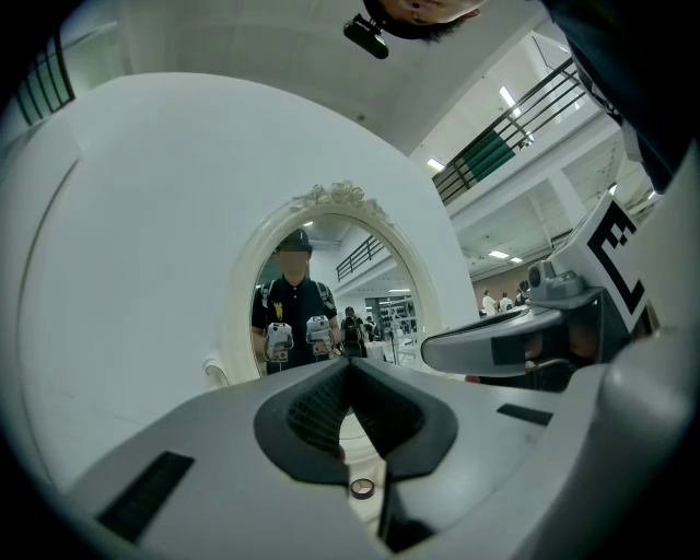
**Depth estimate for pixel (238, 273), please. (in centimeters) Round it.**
28 centimeters.

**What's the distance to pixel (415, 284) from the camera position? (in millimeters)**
Around 496 millimeters.

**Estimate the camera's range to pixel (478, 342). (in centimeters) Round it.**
Somewhere near 8 centimeters.

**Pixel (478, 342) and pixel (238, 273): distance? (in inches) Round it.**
Roughly 14 inches in a straight line.

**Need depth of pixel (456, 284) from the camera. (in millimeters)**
Its depth is about 633 millimeters.

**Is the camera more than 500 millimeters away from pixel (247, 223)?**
no

